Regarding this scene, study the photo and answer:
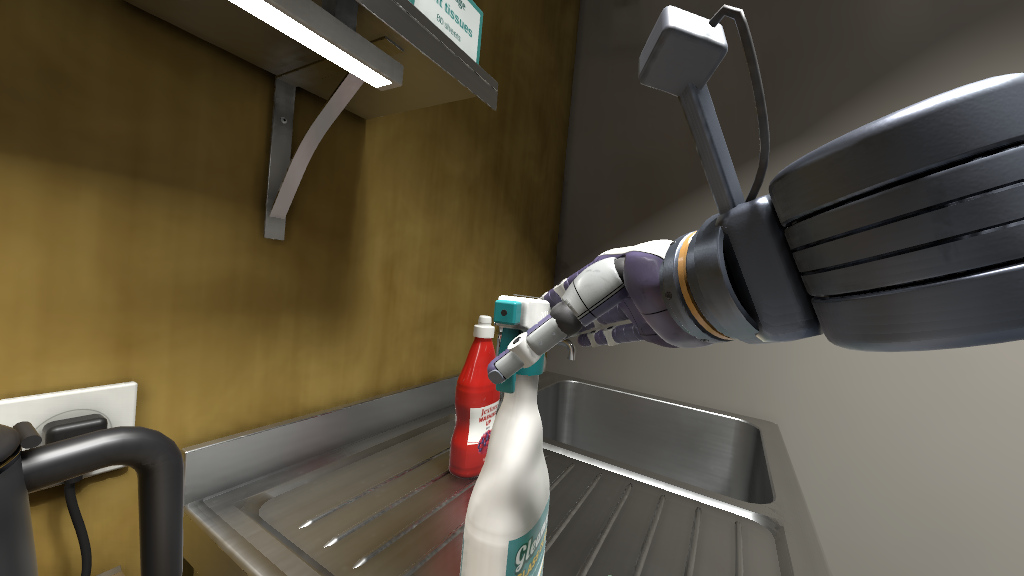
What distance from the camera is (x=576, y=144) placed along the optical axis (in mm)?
1194

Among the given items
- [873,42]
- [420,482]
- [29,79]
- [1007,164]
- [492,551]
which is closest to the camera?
[1007,164]

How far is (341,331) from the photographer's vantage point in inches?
22.37

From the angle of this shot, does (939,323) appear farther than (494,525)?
No

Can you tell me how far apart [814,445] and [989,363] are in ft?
1.148

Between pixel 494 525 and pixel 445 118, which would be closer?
pixel 494 525

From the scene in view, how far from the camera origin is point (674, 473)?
3.068 feet

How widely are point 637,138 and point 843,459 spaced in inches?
37.26

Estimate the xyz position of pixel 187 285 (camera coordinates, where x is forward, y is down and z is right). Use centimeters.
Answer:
(40.3, -0.3, -35.0)

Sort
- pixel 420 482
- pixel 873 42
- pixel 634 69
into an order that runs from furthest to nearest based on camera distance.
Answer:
pixel 634 69 > pixel 873 42 > pixel 420 482

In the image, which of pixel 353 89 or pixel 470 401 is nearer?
pixel 353 89

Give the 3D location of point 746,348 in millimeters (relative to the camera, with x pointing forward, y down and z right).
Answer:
(947, 153, 594)

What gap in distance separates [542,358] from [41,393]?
0.434 metres

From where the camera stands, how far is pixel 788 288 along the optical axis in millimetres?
150

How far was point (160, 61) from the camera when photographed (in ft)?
1.210

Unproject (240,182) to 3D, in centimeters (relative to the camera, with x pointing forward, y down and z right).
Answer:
(43.7, -12.3, -31.7)

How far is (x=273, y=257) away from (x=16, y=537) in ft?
1.090

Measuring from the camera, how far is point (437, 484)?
0.502m

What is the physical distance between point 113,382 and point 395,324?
34.9 cm

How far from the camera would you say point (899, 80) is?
2.677 feet

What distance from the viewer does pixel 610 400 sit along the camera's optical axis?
102.7 cm

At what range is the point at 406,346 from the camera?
686 mm

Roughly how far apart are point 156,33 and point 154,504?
16.68 inches
